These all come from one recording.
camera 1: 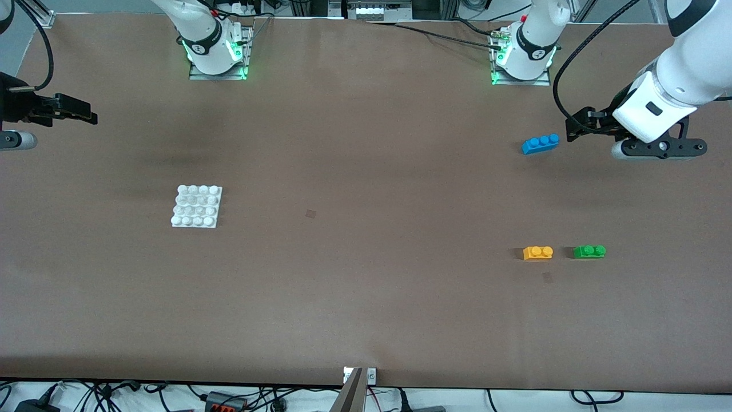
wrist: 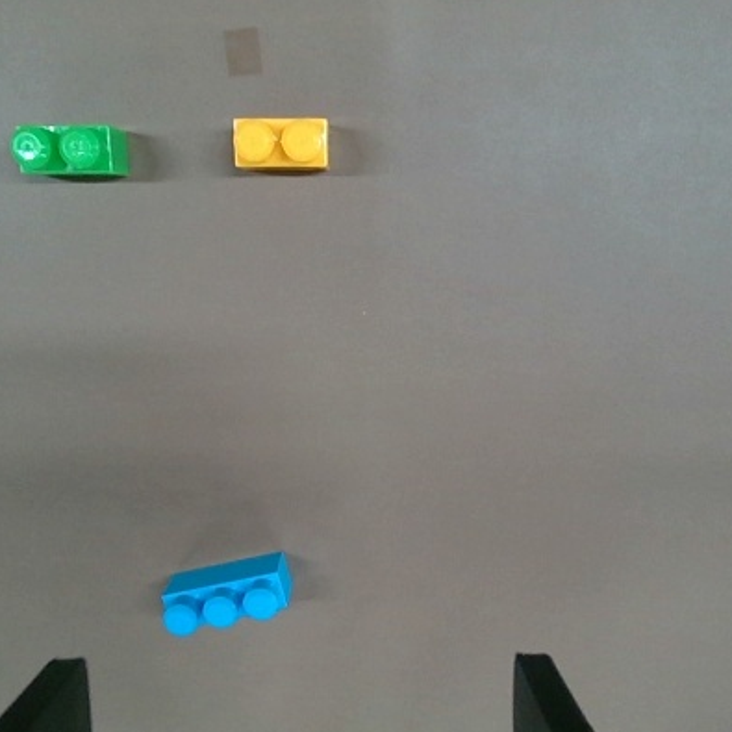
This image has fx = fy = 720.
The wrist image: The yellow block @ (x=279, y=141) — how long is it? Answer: 6.3 centimetres
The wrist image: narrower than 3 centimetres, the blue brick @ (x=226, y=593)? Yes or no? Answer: no
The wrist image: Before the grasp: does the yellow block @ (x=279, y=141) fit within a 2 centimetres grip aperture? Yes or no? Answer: no
